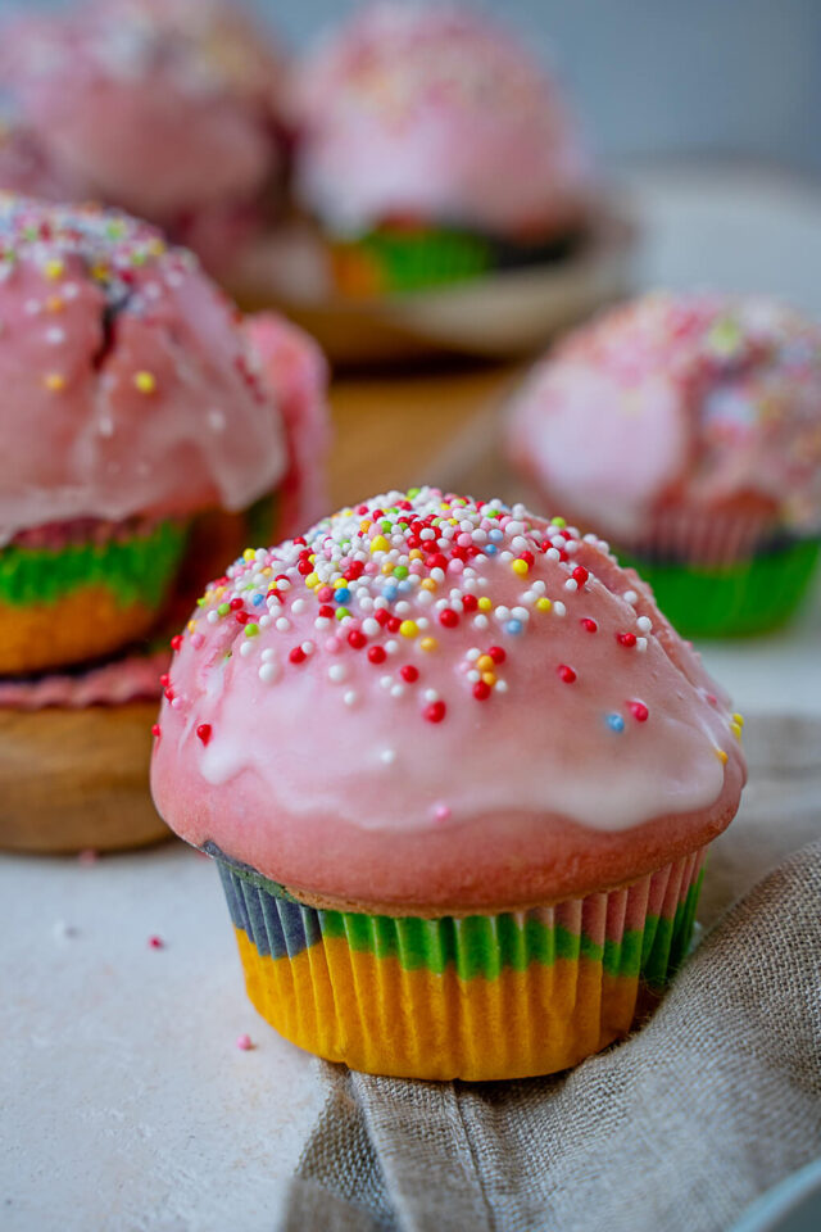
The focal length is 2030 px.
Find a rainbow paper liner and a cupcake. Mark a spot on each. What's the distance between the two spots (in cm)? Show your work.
Rainbow paper liner: at (463, 977), depth ≈ 25.7 cm
Cupcake: at (449, 786), depth ≈ 24.4 cm
Offset across the image ≈ 2.5 cm
Depth offset = 25.7 - 24.4 = 1.3 cm
Distance = √(offset across the image² + depth offset²) = √(2.5² + 1.3²) = 2.8 cm
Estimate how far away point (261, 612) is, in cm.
26.5
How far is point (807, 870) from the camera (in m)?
0.274
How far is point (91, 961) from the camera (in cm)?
29.8
